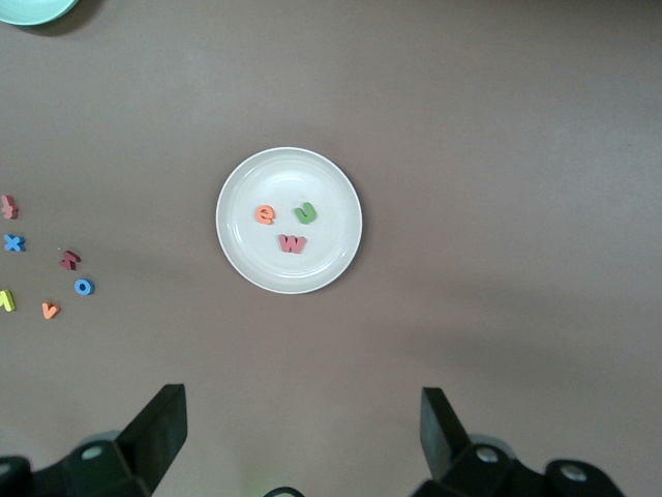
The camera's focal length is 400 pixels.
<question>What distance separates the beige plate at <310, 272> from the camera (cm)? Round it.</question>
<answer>57</answer>
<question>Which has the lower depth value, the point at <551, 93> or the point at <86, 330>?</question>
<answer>point at <551, 93></answer>
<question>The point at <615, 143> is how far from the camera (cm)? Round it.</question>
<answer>51</answer>
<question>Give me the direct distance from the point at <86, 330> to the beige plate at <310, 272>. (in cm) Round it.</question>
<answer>37</answer>
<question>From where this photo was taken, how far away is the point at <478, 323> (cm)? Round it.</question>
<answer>57</answer>
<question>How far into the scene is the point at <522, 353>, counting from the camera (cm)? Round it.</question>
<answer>57</answer>
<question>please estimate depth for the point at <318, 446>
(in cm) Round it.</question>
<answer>63</answer>
